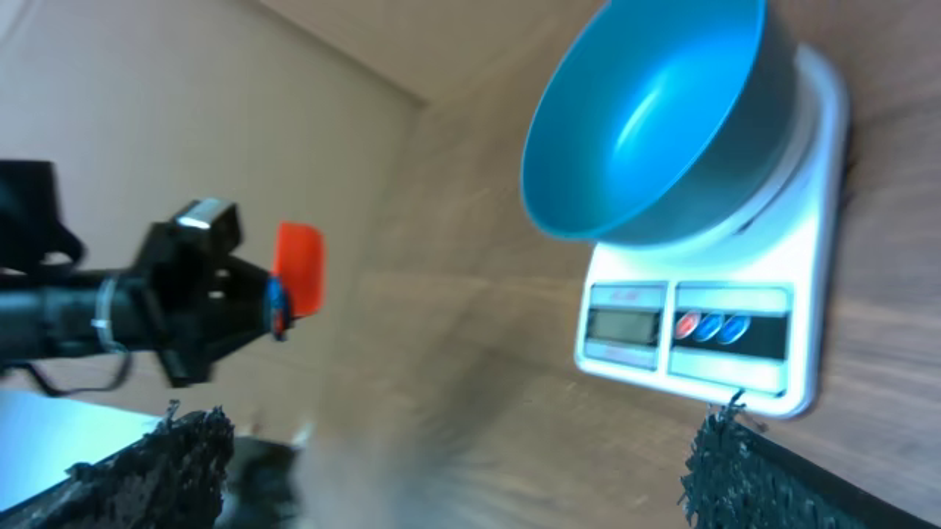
- Say how far the tool tip is from the bowl @ (646,119).
- 299mm
